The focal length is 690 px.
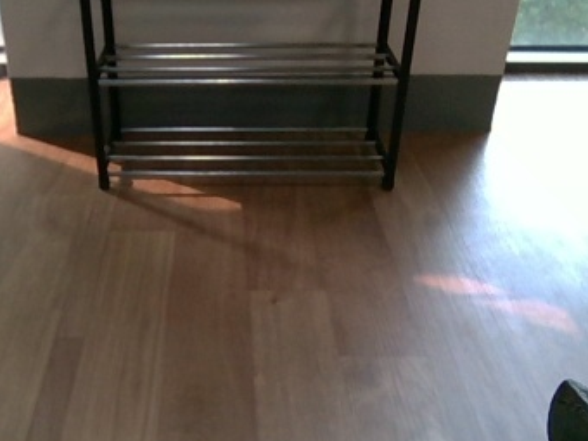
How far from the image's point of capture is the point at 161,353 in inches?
32.02

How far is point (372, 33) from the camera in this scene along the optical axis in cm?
133.6

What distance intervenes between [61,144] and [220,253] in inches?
18.54

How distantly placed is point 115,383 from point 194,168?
538mm

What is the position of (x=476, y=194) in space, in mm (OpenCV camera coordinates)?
(303, -43, 1208)

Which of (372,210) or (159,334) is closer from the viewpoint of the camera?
(159,334)

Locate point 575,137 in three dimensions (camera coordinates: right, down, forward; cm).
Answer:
(54.9, -16.3, 143.9)

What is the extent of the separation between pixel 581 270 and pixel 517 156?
1.206 ft

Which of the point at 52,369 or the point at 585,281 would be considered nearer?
the point at 52,369

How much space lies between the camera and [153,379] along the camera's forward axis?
0.78 metres

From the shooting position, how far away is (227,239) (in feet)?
3.41

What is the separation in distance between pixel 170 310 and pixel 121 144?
0.52m

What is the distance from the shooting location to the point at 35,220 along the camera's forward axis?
3.422 feet

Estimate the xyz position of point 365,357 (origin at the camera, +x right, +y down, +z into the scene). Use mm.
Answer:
(84, 165, 840)

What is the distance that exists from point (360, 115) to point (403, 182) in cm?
25.1

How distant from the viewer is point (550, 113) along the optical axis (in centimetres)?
154.0

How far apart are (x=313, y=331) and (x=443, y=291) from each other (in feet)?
0.67

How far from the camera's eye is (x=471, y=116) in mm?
1448

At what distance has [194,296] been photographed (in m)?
0.91

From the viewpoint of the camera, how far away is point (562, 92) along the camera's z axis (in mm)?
1657

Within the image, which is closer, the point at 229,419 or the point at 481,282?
the point at 229,419
